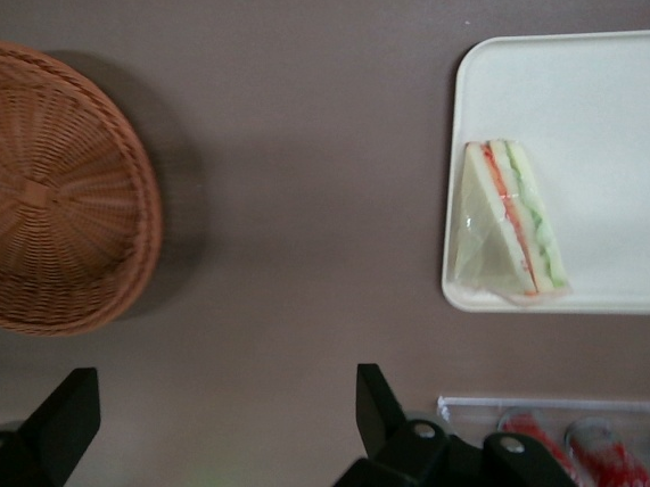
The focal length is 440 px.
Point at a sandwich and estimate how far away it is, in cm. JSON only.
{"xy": [505, 220], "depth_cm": 42.1}
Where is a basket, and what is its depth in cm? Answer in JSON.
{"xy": [32, 186], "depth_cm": 45.8}
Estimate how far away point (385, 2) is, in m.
0.39
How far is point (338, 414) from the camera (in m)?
0.53
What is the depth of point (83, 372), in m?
0.14
